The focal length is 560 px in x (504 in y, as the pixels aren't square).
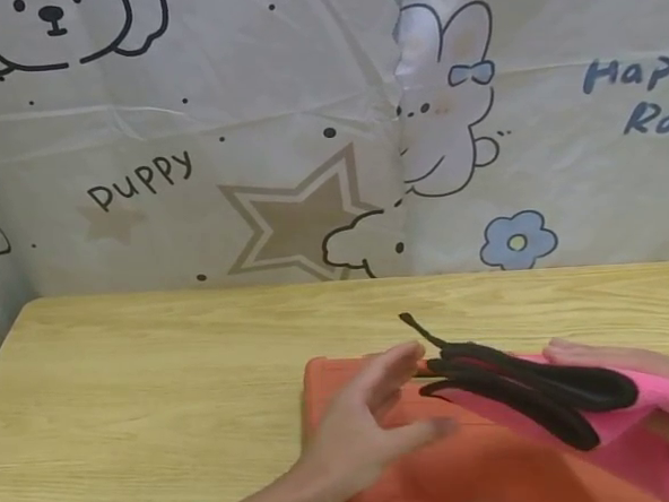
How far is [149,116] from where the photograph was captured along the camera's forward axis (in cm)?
59.5

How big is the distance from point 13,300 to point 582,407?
704mm

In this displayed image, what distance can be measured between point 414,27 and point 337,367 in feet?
1.270

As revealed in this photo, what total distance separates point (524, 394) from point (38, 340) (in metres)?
0.586

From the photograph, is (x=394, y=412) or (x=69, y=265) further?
(x=69, y=265)

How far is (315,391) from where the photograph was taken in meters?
0.555

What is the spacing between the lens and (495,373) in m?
0.371

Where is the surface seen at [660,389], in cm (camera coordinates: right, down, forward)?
(15.5, 7.4, 30.8)

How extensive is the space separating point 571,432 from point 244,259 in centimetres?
47.4

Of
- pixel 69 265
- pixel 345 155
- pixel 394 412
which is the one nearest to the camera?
pixel 394 412

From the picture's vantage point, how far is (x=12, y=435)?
1.848 feet

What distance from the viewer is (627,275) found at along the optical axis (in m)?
0.769

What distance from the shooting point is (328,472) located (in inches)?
15.32

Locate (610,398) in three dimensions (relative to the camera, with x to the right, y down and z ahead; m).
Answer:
(0.133, 0.081, 0.310)

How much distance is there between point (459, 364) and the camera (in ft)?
1.308

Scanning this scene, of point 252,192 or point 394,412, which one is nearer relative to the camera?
point 394,412

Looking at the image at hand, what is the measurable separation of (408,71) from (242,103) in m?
0.177

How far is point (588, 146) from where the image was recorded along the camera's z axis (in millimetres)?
711

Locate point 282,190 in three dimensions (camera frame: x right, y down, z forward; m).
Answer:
(-0.062, -0.080, 0.667)

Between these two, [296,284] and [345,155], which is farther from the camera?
[296,284]

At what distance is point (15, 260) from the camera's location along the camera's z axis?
0.719 m

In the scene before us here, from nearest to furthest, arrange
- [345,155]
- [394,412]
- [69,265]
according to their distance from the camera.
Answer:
[394,412] → [345,155] → [69,265]

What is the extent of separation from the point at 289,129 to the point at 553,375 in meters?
0.403
